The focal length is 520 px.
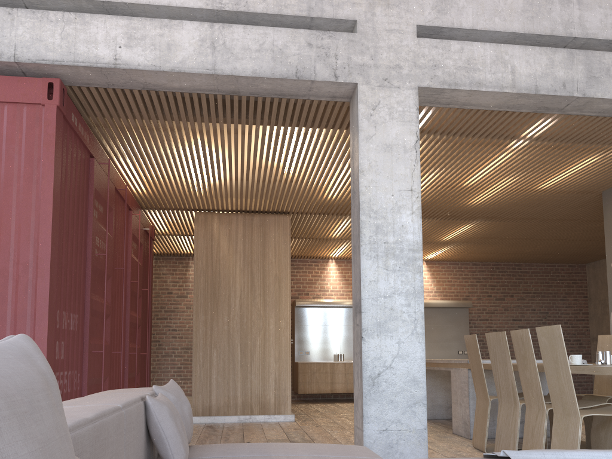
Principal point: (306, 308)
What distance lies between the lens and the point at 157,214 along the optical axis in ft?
27.8

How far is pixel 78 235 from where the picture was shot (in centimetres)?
486

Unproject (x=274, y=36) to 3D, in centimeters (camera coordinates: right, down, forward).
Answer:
(-26, -226, 435)

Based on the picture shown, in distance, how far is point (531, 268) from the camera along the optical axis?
13.0 metres

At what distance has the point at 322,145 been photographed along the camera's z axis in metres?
5.70

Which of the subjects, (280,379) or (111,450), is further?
(280,379)

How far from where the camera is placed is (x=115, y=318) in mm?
6330

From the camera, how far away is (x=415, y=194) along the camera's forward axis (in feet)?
14.4

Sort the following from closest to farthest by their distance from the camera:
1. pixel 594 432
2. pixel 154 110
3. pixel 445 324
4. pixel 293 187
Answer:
pixel 594 432 < pixel 154 110 < pixel 293 187 < pixel 445 324

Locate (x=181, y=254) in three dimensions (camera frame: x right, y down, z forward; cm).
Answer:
(-277, -120, 1170)

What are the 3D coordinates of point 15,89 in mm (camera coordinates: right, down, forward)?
(-2291, -1725, 4138)

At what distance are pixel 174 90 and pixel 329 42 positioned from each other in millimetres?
1381

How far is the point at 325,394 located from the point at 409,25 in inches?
343

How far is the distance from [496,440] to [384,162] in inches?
110

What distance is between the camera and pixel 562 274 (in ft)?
42.9

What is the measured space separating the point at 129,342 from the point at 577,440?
550cm

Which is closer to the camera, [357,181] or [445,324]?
[357,181]

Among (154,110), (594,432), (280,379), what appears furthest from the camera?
(280,379)

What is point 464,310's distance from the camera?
1220cm

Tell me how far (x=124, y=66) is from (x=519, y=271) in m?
11.1

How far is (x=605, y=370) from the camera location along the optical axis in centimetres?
385

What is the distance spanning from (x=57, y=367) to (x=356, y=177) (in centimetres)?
294

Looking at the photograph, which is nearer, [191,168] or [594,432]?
[594,432]
